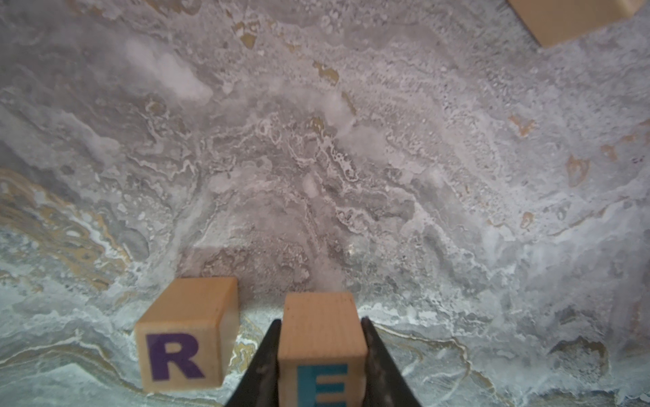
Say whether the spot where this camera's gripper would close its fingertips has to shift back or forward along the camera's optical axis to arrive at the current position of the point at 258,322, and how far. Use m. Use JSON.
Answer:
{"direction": "forward", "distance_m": 0.024}

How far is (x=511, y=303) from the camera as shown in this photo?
0.135m

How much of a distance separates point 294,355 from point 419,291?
0.083 metres

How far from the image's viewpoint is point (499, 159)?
0.113 meters

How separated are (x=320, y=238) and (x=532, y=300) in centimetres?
13.5

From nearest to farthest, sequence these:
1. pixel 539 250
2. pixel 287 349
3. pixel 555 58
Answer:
pixel 287 349 < pixel 555 58 < pixel 539 250

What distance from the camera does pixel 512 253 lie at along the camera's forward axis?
0.417 feet

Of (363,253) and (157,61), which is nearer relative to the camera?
(157,61)

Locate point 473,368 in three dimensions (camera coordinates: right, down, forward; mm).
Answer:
(95, 99, 143)

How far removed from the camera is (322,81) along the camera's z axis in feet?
0.317

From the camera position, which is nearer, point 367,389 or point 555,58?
point 367,389

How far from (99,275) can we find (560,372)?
277mm

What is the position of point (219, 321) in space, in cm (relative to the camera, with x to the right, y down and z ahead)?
(-3.9, 4.3, 8.7)

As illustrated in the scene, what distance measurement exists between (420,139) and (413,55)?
0.033m

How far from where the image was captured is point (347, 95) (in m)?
0.099

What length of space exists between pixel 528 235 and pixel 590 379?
0.409ft

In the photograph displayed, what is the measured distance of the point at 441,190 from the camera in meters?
0.114

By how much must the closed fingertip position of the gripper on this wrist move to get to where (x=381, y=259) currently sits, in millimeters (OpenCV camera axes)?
(31, -22, 24)

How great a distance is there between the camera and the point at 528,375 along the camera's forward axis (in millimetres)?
150

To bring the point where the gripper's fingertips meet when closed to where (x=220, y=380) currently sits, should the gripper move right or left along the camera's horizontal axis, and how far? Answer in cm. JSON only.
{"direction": "left", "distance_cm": 4.1}

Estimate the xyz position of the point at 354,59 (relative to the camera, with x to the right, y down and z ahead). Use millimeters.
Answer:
(14, -55, 96)

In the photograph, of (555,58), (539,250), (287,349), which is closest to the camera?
(287,349)

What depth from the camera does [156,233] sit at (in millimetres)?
103

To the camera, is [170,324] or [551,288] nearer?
[170,324]

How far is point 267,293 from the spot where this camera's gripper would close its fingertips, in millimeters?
36

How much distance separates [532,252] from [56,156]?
9.18 inches

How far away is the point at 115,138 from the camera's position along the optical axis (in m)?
0.093
